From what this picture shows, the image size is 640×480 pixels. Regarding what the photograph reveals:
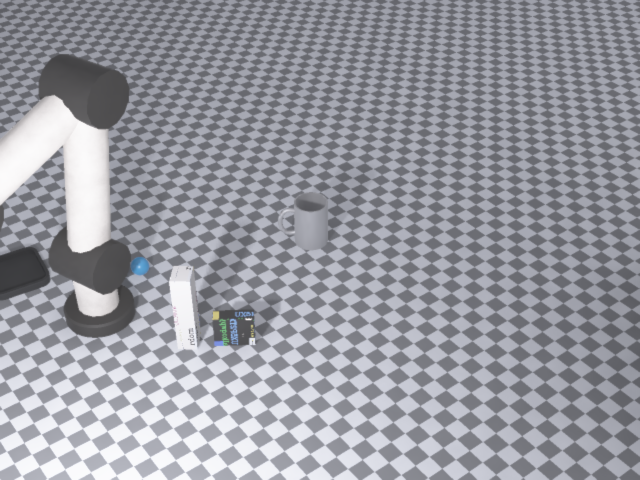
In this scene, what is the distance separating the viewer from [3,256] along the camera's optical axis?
2113 mm

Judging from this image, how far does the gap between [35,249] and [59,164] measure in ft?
1.19

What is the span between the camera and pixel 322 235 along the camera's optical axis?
7.018 feet

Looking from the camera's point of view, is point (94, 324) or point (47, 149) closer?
point (47, 149)

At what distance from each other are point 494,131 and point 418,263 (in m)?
0.59

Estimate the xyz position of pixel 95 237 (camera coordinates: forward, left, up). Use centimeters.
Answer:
(182.9, 42.6, 0.5)

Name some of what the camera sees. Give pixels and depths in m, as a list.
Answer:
- mug [308, 221]: 2.103 m
- box [185, 307]: 1.839 m

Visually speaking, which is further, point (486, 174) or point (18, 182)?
point (486, 174)

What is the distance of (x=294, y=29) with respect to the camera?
301.0 centimetres

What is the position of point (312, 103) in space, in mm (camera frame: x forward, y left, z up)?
(2656, 21, 376)

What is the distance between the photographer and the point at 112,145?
2492 mm

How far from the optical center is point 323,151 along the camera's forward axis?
8.095 ft

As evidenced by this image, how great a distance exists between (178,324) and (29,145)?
0.44 m

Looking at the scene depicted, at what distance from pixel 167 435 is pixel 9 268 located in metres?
0.61

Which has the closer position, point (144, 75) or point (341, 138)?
point (341, 138)

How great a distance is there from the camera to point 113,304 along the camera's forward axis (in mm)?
1943

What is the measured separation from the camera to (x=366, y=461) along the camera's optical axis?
1692 mm

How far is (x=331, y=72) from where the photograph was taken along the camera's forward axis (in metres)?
2.79
